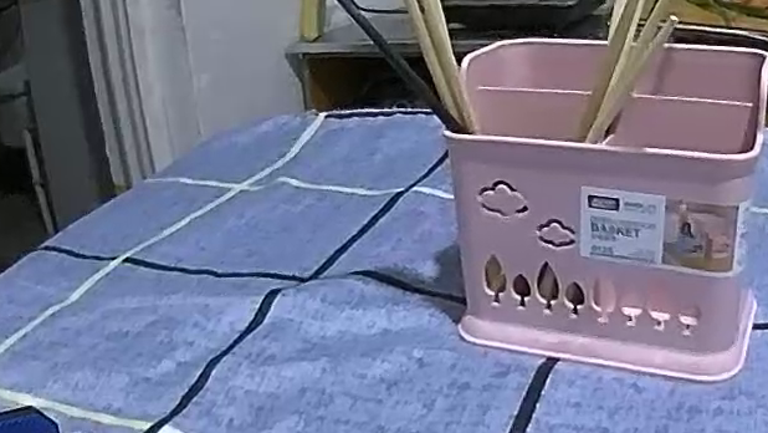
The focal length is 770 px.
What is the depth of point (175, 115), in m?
1.289
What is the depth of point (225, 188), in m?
0.626
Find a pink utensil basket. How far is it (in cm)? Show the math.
Location: (595, 251)
Edge pixels: (455, 198), (742, 215)
Size in pixels = sqrt((742 - 455)^2 + (215 - 198)^2) = 288 px
True size ≈ 13.5 cm
Depth = focal length * true size / size in pixels = 770 * 13.5 / 288 = 36.1 cm
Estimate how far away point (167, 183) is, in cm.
66.2
